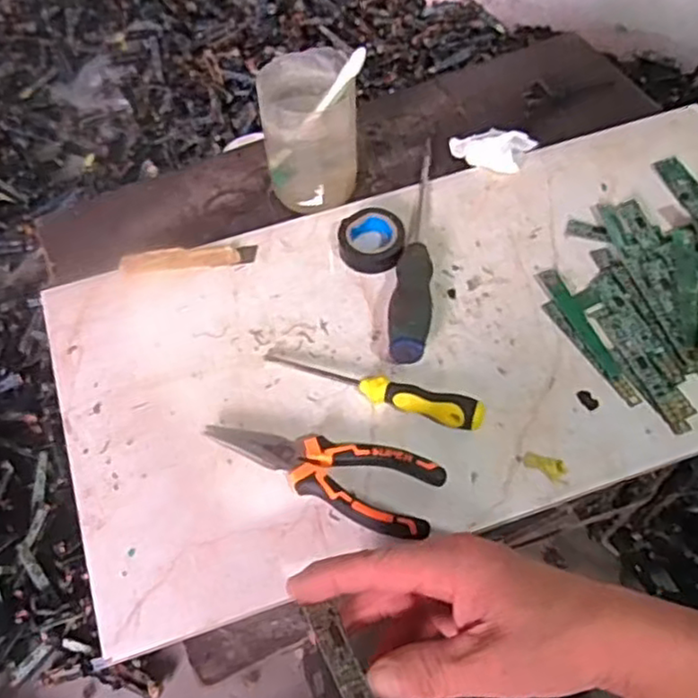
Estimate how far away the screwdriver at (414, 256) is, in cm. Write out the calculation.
Edge pixels: (425, 146), (425, 351)
Real span across the line of sight ≈ 16.2 cm
Span in the image = 351 − 146 = 205 px
Focal length ≈ 690 px
Depth = focal length × real span / span in the image = 690 × 16.2 / 205 = 54.5 cm
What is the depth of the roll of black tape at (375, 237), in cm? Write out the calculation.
Edge pixels: (337, 241), (404, 241)
Real span across the line of sight ≈ 5.4 cm
Span in the image = 404 − 337 = 67 px
Depth = focal length × real span / span in the image = 690 × 5.4 / 67 = 55.6 cm
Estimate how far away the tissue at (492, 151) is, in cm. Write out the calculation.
Edge pixels: (448, 141), (537, 147)
Real span across the line of sight ≈ 7.7 cm
Span in the image = √((537 − 448)² + (147 − 141)²) = 89 px
Depth = focal length × real span / span in the image = 690 × 7.7 / 89 = 59.7 cm
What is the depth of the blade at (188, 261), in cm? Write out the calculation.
Edge pixels: (120, 263), (256, 253)
Real span across the line of sight ≈ 11.0 cm
Span in the image = √((256 − 120)² + (263 − 253)²) = 136 px
Depth = focal length × real span / span in the image = 690 × 11.0 / 136 = 55.8 cm
